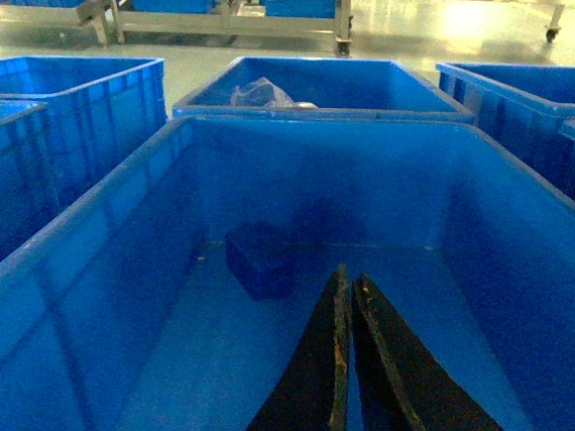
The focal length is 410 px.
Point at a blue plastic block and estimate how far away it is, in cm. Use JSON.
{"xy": [260, 258], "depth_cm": 39.9}
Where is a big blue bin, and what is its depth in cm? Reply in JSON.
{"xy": [521, 103], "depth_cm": 53.5}
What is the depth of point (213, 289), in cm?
42.2
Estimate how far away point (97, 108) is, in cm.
61.5
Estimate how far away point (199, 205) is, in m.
0.47
